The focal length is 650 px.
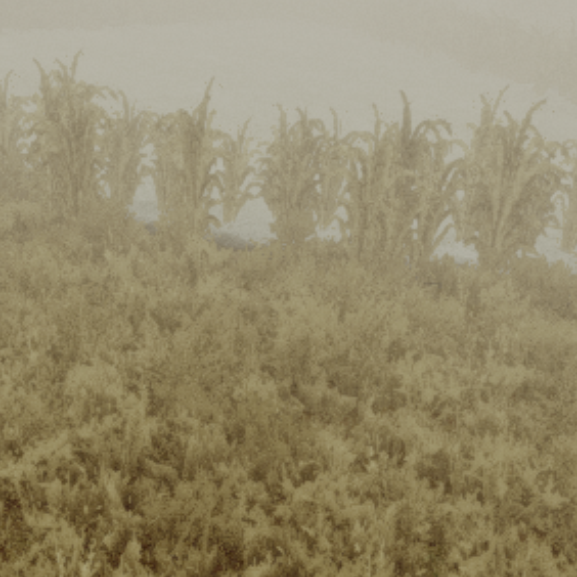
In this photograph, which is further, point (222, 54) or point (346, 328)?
point (222, 54)

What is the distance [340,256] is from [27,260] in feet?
11.6

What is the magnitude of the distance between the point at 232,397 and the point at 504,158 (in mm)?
4305

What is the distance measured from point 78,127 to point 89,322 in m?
2.77

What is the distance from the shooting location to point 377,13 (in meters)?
31.4

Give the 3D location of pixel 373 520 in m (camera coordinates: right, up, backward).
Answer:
(0.47, -1.36, -3.96)

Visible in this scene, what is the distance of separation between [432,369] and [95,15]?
1101 inches

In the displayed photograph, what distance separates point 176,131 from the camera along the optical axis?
8.37 m

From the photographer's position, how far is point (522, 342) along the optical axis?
19.6 feet

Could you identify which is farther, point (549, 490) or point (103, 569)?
point (549, 490)

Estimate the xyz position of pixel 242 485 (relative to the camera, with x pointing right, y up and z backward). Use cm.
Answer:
(-31, -124, -413)

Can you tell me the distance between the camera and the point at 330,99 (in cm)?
1932

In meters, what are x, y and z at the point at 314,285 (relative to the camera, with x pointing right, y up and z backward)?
(0.21, 0.03, -6.43)

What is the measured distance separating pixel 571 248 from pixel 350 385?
16.9 ft

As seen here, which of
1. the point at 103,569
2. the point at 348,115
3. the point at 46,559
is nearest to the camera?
the point at 46,559

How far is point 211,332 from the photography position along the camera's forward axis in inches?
208

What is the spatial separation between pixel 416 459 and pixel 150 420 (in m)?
1.87

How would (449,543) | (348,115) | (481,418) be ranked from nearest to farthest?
1. (449,543)
2. (481,418)
3. (348,115)

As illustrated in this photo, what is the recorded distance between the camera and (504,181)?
7589 mm

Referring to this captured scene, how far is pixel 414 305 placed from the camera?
663cm
